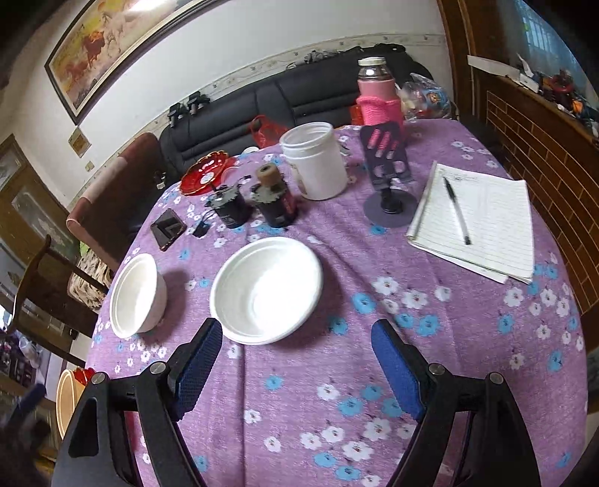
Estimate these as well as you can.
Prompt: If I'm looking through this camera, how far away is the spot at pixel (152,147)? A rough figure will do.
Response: approx. 1.38m

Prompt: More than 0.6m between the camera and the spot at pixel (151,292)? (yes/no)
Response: no

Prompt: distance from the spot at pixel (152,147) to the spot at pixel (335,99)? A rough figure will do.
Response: approx. 1.38m

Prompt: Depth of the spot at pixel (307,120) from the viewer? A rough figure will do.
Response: approx. 1.10m

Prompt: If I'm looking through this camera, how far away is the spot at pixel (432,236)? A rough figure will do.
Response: approx. 0.24m

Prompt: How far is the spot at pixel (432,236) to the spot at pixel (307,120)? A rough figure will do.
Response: approx. 1.14m

